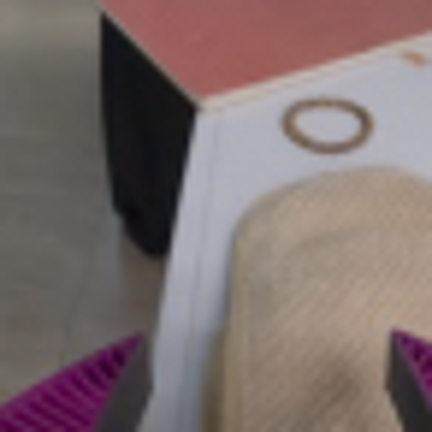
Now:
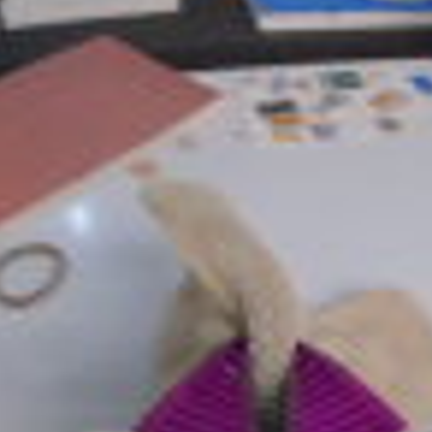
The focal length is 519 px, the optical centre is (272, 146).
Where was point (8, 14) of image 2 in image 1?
out of view
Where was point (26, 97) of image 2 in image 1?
out of view
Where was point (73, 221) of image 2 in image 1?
[363, 87]
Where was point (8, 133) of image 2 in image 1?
[261, 3]
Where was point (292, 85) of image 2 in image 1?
out of view
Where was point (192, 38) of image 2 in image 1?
out of view
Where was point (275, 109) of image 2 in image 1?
out of view
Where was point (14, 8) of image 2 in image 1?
out of view
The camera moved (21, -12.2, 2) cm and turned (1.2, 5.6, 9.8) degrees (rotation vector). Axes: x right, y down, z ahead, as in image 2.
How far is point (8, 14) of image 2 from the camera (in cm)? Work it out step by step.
Match in image 1: out of view, so can't triangulate
Estimated depth ≈ 86.2 cm
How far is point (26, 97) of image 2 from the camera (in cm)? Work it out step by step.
Match in image 1: out of view, so can't triangulate
Estimated depth ≈ 60.0 cm
